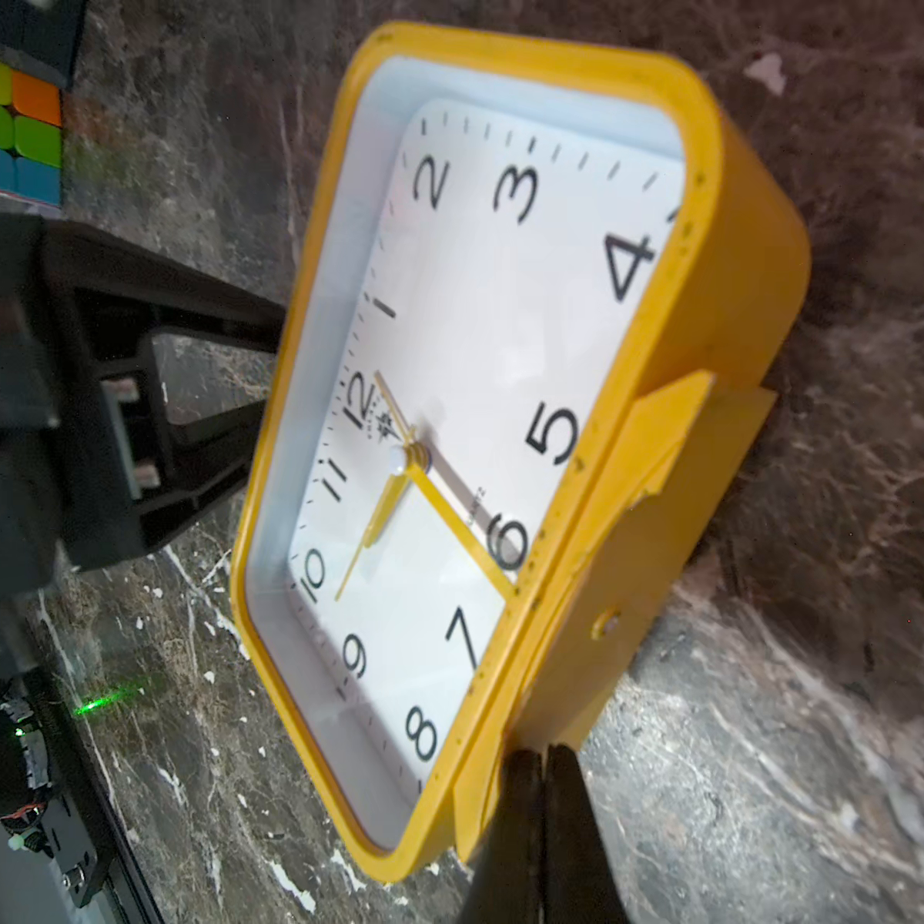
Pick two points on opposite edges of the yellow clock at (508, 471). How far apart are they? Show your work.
True span ≈ 14.0 cm
Edges: (419, 865), (604, 48)
Apparent span = sqrt((604 - 419)^2 + (865 - 48)^2) = 838 px
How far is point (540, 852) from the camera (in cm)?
7.2
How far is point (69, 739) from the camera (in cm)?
34.7
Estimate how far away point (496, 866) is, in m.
0.066
